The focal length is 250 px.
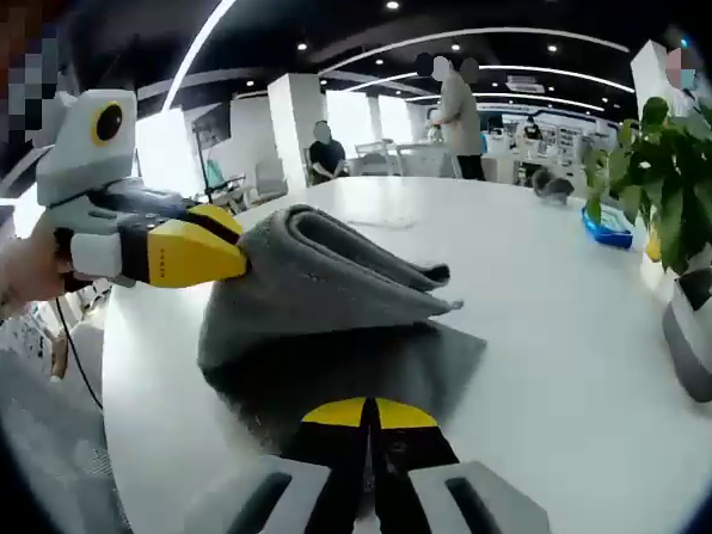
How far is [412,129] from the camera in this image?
5839mm

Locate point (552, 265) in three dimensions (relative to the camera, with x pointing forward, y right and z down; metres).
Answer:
(0.287, 0.286, -0.005)

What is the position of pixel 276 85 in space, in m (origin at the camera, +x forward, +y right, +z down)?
(3.305, -1.364, -3.087)

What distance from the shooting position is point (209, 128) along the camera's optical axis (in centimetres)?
159.3

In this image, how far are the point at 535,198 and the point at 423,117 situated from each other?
256.46 inches

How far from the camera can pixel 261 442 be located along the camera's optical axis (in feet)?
0.458

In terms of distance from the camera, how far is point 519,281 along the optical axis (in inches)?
10.62

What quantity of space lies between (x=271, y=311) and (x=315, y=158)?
293.5 centimetres

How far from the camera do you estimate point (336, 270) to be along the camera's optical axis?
0.106 metres

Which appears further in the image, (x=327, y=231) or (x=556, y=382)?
(x=556, y=382)

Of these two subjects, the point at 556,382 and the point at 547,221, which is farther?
the point at 547,221

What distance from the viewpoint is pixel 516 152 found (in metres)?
2.314

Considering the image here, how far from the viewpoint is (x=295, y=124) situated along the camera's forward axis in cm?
345.2

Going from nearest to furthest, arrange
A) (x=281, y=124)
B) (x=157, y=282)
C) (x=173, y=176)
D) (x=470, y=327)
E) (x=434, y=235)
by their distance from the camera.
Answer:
(x=157, y=282)
(x=470, y=327)
(x=434, y=235)
(x=173, y=176)
(x=281, y=124)

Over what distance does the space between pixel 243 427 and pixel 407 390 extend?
132mm

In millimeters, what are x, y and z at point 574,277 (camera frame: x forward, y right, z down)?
(251, 299, 11)

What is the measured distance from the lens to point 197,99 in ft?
9.417

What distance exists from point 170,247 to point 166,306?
36.8 centimetres

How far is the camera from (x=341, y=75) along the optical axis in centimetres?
400.9

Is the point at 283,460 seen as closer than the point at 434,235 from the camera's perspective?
Yes

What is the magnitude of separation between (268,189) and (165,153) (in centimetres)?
203.1

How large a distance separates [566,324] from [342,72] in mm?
5405

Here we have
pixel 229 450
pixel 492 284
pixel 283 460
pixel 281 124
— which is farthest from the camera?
pixel 281 124
